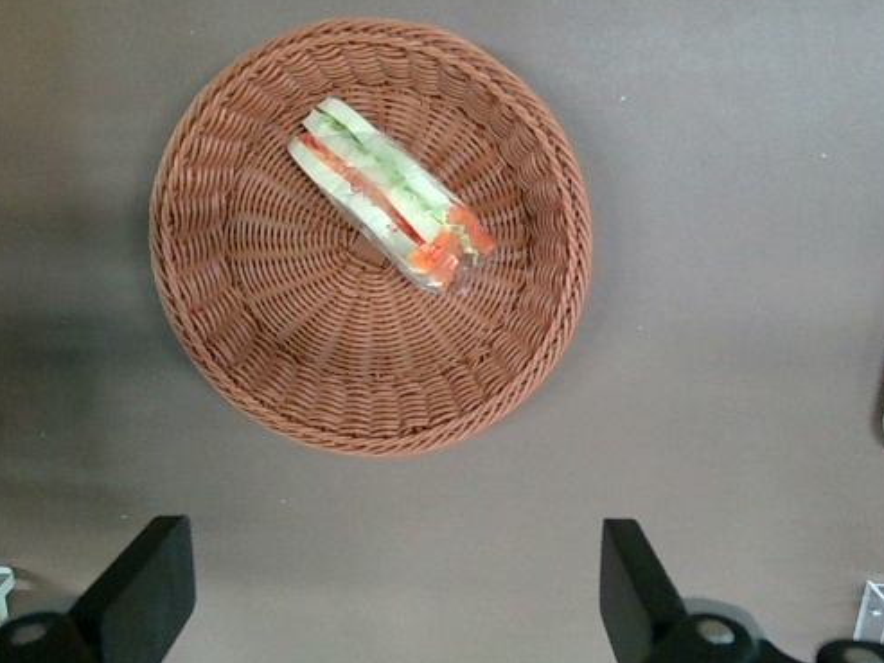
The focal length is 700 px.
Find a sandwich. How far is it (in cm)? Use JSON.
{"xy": [390, 196], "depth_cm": 39.7}
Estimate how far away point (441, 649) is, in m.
0.61
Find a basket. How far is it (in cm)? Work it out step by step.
Position in the image: (234, 317)
Edges: (150, 238), (592, 238)
Apparent span = 592 - 150 = 442 px
Physical span: about 29.1 cm
Depth = focal length * physical span / apparent span = 700 * 29.1 / 442 = 46.1 cm
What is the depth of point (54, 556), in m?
0.59
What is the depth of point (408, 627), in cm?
60.4
